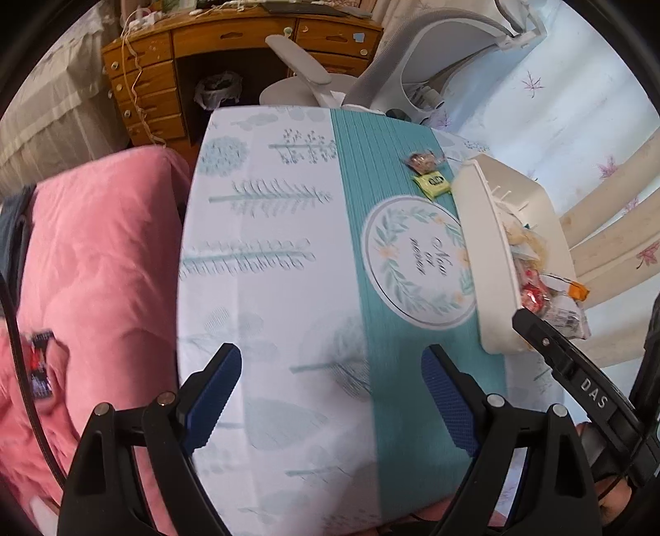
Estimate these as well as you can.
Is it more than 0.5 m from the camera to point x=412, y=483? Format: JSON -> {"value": false}
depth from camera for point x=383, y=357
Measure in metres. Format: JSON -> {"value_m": 0.276}
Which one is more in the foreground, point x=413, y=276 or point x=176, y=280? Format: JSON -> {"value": "point x=413, y=276"}
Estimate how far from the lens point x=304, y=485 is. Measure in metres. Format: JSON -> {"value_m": 0.209}
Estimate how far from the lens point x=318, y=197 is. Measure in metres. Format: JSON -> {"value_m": 0.327}
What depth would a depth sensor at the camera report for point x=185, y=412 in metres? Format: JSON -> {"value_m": 0.064}
